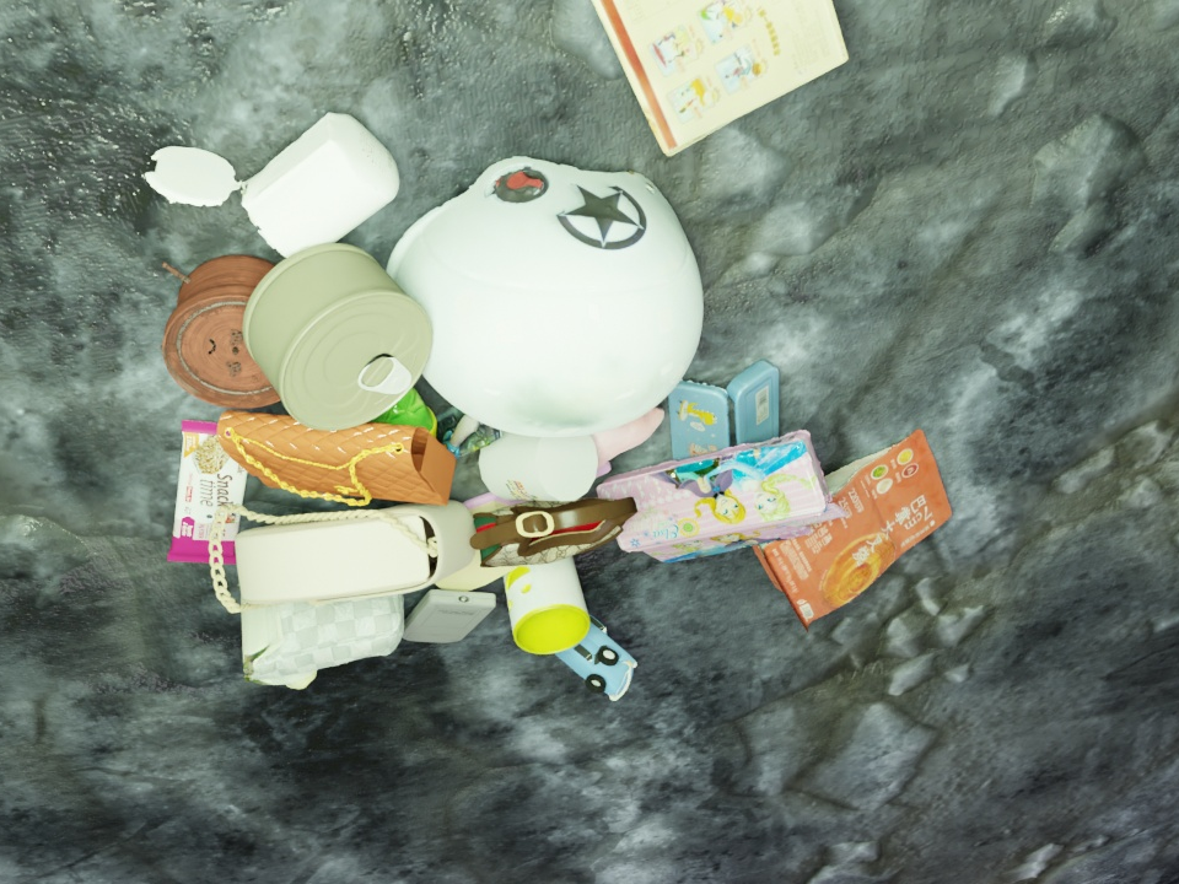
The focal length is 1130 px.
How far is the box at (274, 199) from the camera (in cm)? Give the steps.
Edge pixels: (166, 199), (390, 153)
True size ≈ 17.1 cm
Size in pixels = sqrt((390 - 166)^2 + (199 - 153)^2) = 229 px
Depth = focal length * true size / size in pixels = 1130 * 17.1 / 229 = 84.4 cm
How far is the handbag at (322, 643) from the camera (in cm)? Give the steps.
Edge pixels: (242, 649), (402, 636)
True size ≈ 17.1 cm
Size in pixels = sqrt((402 - 242)^2 + (649 - 636)^2) = 161 px
Depth = focal length * true size / size in pixels = 1130 * 17.1 / 161 = 120.0 cm
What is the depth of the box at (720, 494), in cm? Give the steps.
Edge pixels: (617, 535), (826, 486)
True size ≈ 21.9 cm
Size in pixels = sqrt((826 - 617)^2 + (535 - 486)^2) = 215 px
Depth = focal length * true size / size in pixels = 1130 * 21.9 / 215 = 115.1 cm
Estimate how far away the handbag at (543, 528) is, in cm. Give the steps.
Edge pixels: (470, 540), (622, 525)
True size ≈ 14.6 cm
Size in pixels = sqrt((622 - 470)^2 + (540 - 525)^2) = 153 px
Depth = focal length * true size / size in pixels = 1130 * 14.6 / 153 = 107.8 cm
